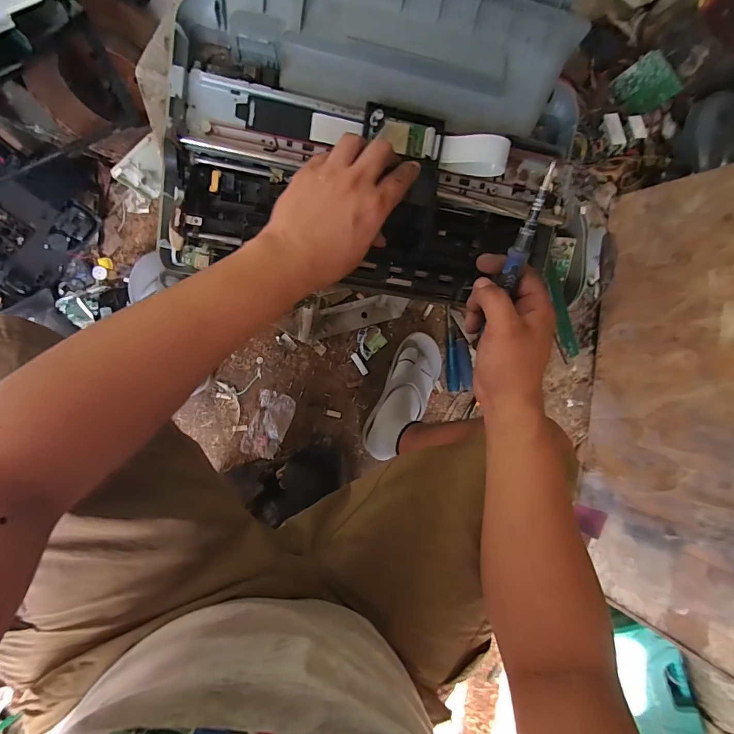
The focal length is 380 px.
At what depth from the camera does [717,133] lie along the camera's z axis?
0.826m

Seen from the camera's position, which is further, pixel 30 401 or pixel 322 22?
pixel 322 22

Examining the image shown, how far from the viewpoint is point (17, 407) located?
191 mm

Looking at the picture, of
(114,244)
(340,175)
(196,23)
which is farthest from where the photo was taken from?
(114,244)

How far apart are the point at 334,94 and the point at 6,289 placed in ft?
2.219

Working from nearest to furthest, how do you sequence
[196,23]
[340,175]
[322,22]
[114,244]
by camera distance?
1. [340,175]
2. [322,22]
3. [196,23]
4. [114,244]

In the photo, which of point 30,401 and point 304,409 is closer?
point 30,401

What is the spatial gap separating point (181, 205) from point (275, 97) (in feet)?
0.439

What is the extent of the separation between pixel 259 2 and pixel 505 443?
42.7cm

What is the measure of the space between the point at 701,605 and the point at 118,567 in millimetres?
950

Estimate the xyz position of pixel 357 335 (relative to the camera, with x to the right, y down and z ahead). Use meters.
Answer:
(-0.021, -0.068, 0.823)

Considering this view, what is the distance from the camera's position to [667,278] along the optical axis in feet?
2.624

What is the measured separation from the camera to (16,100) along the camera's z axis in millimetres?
623

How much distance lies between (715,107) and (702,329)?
19.96 inches

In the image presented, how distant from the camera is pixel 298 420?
0.805m

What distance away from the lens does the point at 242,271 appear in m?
0.263

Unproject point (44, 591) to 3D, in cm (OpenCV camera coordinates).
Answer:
(-25.1, 17.5, 29.3)

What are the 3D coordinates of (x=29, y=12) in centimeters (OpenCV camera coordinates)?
(-45.5, -47.8, 50.8)

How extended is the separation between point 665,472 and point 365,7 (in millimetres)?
911

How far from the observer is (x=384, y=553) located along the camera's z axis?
0.391 metres

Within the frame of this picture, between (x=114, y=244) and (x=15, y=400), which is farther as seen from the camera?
(x=114, y=244)

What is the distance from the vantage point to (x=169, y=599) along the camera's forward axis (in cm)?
34.2

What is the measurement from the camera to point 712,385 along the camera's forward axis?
2.381ft
